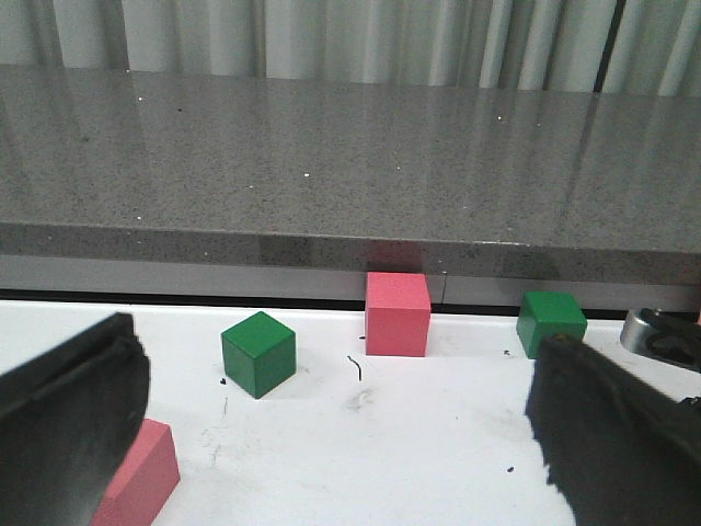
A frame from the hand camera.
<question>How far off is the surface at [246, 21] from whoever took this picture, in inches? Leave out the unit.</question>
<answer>42.2</answer>
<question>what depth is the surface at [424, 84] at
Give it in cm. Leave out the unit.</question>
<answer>111.1</answer>
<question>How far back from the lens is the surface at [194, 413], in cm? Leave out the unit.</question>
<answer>46.4</answer>
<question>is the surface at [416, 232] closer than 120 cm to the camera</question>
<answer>Yes</answer>
